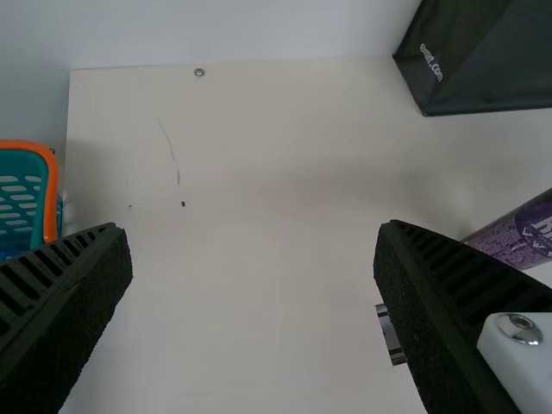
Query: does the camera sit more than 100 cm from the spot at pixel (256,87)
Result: nope
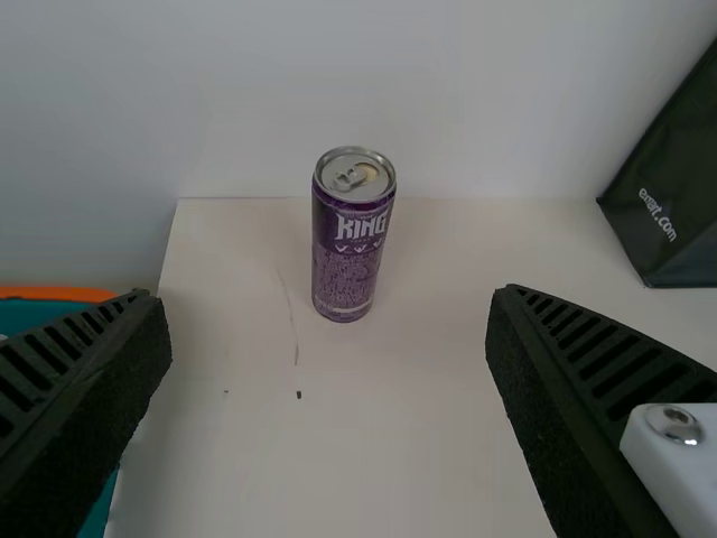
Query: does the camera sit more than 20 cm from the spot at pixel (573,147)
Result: yep
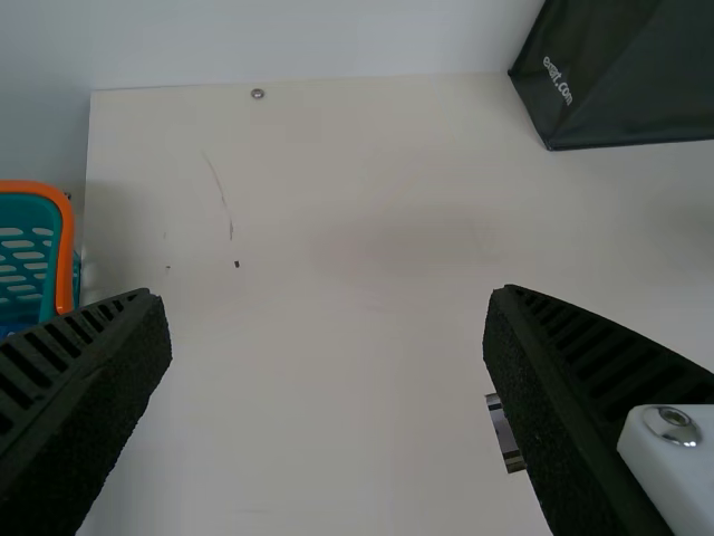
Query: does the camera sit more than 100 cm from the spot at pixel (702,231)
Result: nope
